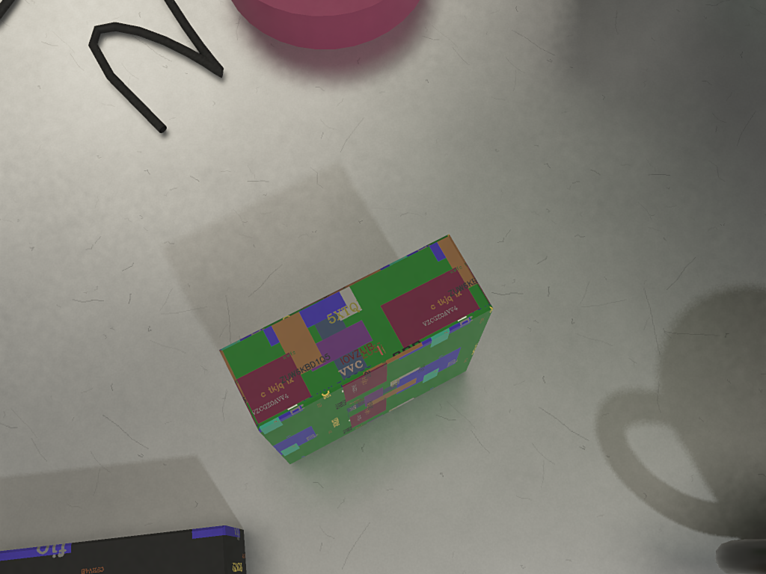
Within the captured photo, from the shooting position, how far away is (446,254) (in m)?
0.26

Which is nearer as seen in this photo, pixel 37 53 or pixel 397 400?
pixel 397 400

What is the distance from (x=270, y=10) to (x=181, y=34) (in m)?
0.05

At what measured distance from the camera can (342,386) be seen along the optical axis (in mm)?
244

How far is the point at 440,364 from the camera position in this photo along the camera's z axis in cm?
29.1

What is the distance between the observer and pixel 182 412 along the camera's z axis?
328mm

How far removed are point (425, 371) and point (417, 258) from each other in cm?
4.9

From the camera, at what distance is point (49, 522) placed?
0.32 m

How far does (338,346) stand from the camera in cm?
24.6

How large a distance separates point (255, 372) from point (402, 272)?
0.05 m

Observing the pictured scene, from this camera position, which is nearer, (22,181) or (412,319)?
(412,319)

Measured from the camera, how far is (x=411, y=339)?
0.810 feet

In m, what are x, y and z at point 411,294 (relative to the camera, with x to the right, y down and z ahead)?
(0.008, 0.002, 0.251)

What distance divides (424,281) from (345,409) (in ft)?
0.17

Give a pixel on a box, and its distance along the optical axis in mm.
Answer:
(360, 350), 246 mm

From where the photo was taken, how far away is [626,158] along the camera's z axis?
0.36m

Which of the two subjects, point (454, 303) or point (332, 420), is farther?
point (332, 420)

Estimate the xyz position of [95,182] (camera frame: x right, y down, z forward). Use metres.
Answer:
(-0.116, -0.042, 0.356)
